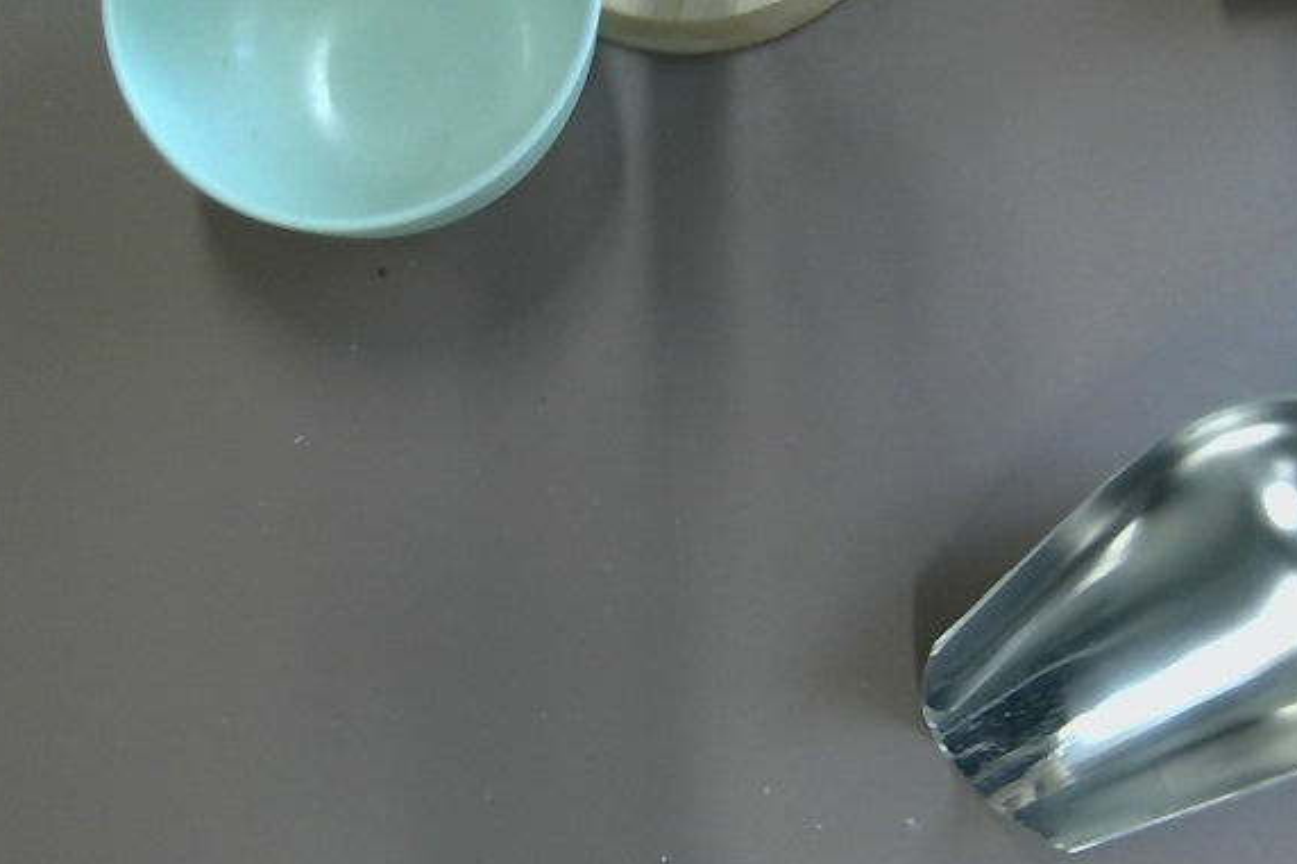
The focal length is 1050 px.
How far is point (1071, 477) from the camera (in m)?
0.317
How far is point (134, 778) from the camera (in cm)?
32.8
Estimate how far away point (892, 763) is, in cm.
31.6
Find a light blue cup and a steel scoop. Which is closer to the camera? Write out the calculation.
Light blue cup: pixel (338, 89), depth ~ 32.7 cm
Steel scoop: pixel (1200, 640), depth ~ 28.9 cm
Compare the depths: 28.9 < 32.7
Answer: steel scoop
